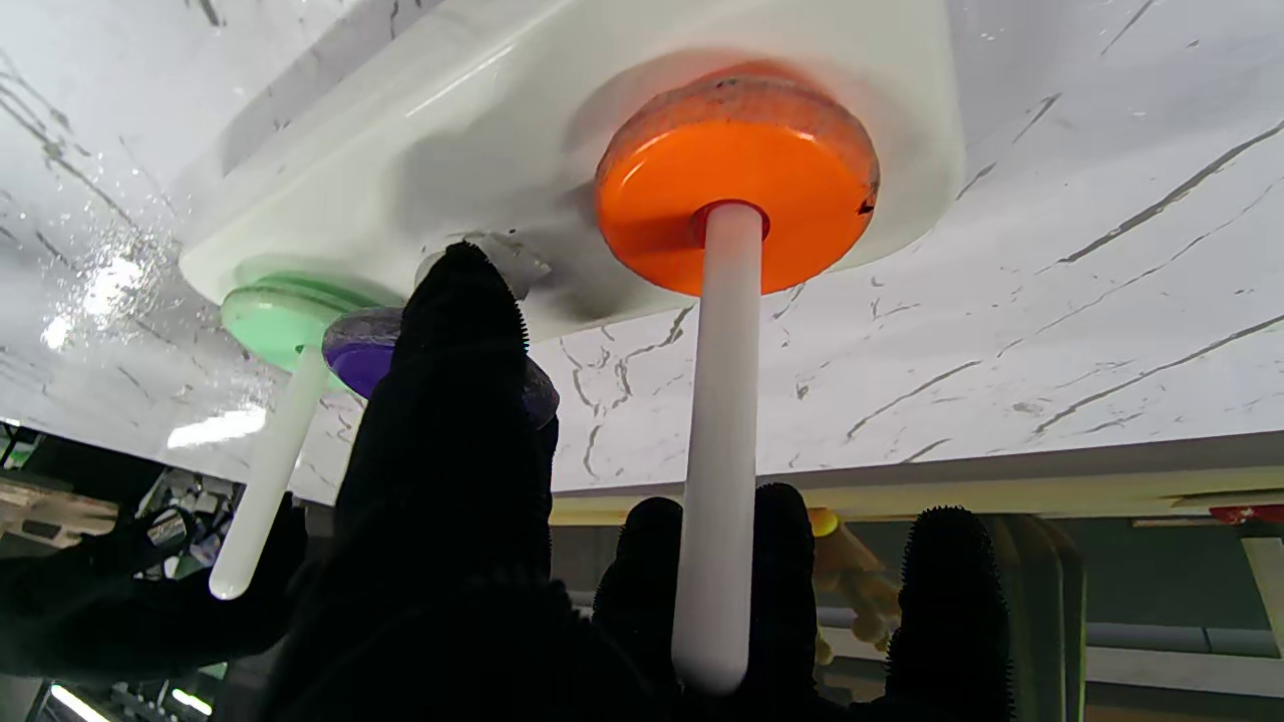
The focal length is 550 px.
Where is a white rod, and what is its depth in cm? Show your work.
Pixel: (278, 442)
Opposite edges: (219, 598), (314, 347)
Size in the image = sqrt((314 - 219)**2 + (598 - 347)**2) = 268 px
Actual size ~ 7.6 cm
Depth = focal length * actual size / size in the image = 550 * 7.6 / 268 = 15.6 cm
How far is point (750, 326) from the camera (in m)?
0.091
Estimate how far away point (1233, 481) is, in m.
0.420
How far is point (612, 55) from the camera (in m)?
0.088
